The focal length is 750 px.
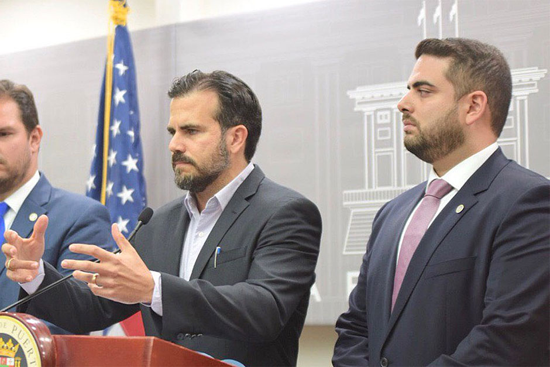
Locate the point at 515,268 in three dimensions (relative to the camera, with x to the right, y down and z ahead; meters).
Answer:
(0.71, 0.25, 2.21)

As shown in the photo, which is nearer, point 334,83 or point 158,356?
point 158,356

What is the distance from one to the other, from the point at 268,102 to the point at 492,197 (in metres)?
2.66

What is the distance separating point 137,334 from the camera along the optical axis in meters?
4.77

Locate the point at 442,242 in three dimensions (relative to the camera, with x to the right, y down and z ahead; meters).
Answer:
(0.53, 0.19, 2.41)

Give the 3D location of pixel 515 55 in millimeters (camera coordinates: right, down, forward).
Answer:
(1316, -699, 4129)

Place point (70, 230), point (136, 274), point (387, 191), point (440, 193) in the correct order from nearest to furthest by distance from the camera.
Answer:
point (136, 274) < point (440, 193) < point (70, 230) < point (387, 191)

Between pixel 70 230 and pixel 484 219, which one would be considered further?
pixel 70 230

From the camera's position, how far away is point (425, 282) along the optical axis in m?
2.39

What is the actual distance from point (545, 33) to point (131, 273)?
2914 millimetres

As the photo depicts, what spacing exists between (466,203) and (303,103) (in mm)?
2435

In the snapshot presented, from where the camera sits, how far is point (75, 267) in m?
2.05

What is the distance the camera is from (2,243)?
3.43 metres

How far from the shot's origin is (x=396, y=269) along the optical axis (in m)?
2.57

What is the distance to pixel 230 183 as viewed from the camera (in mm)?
3000

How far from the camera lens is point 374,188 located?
4496mm

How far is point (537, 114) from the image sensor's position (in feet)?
13.3

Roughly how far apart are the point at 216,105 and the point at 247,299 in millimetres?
956

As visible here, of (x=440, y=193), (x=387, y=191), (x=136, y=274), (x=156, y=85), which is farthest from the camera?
(x=156, y=85)

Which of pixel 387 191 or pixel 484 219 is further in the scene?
pixel 387 191

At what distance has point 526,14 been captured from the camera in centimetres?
414

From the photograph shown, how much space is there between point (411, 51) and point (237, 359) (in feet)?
7.99

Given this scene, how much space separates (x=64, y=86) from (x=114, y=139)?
0.87 meters
